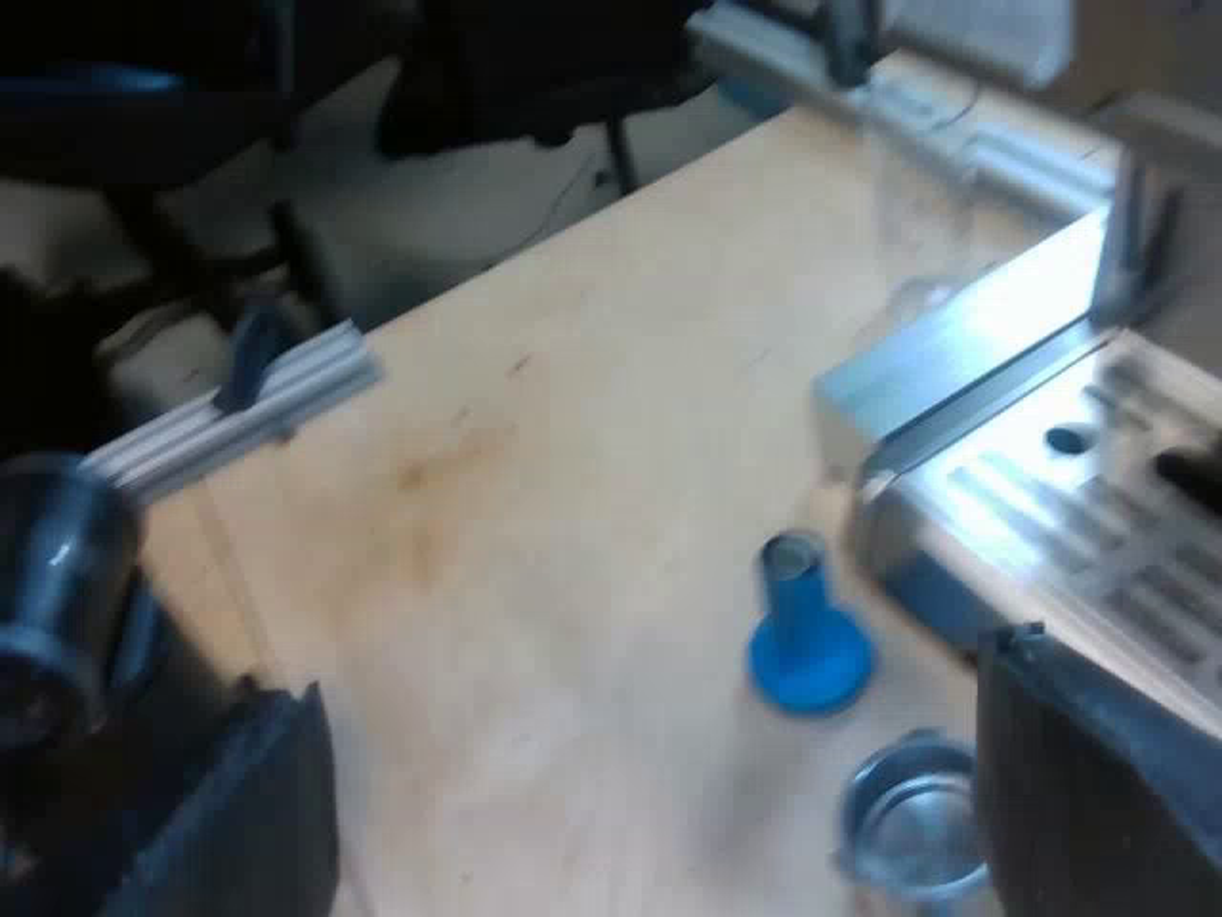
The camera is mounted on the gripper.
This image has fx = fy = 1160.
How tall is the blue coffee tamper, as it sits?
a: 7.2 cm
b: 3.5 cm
a
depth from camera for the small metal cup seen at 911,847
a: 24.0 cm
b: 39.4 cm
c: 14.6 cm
b
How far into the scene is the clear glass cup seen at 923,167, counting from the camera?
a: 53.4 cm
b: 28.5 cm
a
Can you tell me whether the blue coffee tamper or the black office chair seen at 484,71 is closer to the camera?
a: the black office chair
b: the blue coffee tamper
b
